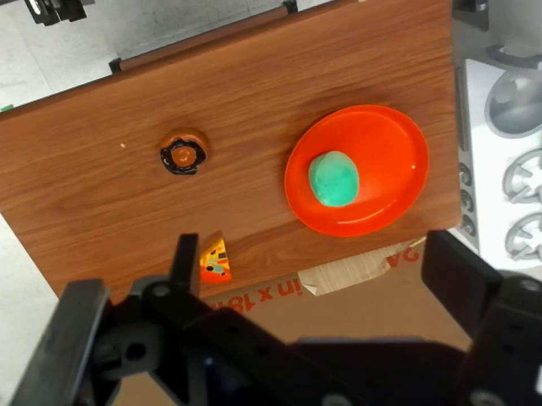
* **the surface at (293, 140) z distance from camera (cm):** 53.4
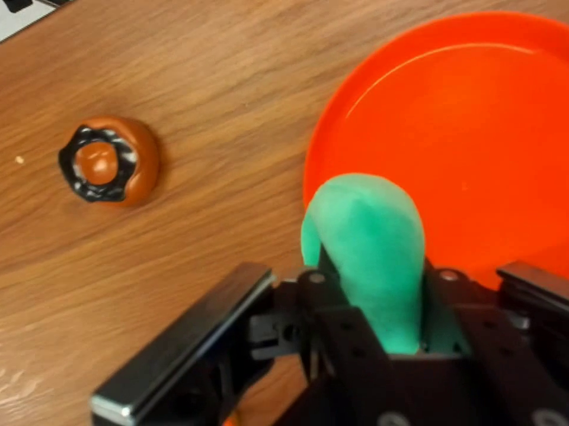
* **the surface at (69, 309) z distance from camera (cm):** 33.1
